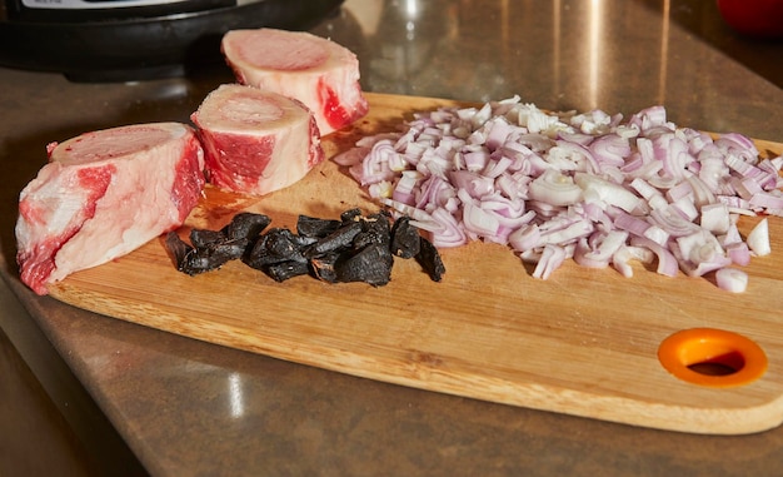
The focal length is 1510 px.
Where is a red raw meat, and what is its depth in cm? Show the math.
Position in the image: (106, 198)
Endpoints: (16, 256), (197, 138)
Span in the image = sqrt((197 - 16)**2 + (256 - 138)**2) = 216 px
True span ~ 8.4 cm
Distance from the camera = focal length * true span / span in the image = 1510 * 8.4 / 216 = 58.7 cm
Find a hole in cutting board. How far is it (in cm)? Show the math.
Position in the image: (712, 357)
Endpoints: (658, 351), (766, 363)
Span in the image = sqrt((766 - 658)**2 + (363 - 351)**2) = 109 px
True span ~ 3.8 cm
Distance from the camera = focal length * true span / span in the image = 1510 * 3.8 / 109 = 52.6 cm
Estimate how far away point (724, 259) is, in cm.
56.6
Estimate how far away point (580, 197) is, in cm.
58.9
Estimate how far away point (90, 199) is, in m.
0.587
